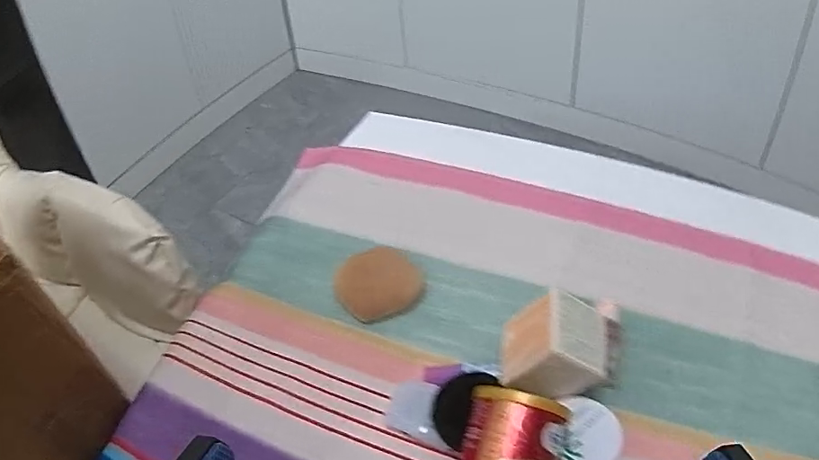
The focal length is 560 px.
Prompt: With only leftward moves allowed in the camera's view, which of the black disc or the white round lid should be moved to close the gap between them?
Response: The white round lid.

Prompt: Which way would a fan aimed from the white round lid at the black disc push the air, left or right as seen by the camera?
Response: Left.

